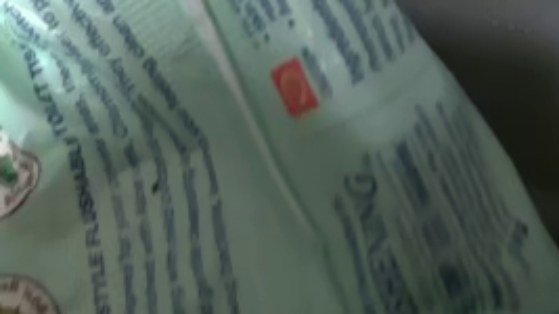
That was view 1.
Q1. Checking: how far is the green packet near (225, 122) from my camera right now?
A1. about 0.077 meters

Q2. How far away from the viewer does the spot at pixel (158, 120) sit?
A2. about 0.077 meters

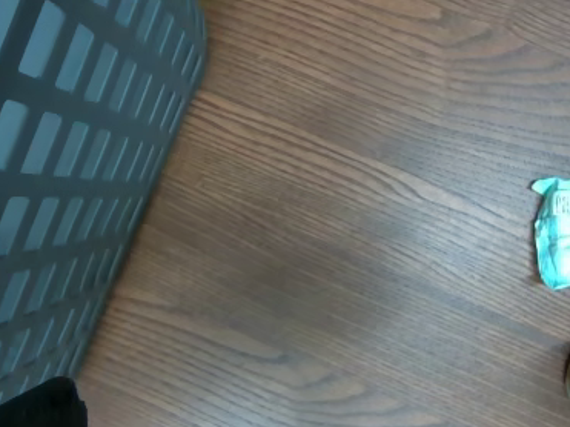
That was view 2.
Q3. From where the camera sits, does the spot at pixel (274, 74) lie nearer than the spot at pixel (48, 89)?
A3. nope

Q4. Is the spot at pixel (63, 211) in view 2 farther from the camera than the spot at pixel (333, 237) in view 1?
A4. yep

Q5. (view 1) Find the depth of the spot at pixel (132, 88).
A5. about 0.077 meters

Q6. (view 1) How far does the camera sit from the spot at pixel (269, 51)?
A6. about 0.076 meters

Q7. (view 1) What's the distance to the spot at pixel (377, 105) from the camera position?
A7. about 0.077 meters

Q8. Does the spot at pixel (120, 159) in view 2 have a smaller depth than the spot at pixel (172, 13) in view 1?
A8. nope

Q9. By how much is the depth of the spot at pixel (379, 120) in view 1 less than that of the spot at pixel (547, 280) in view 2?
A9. 0.262 meters

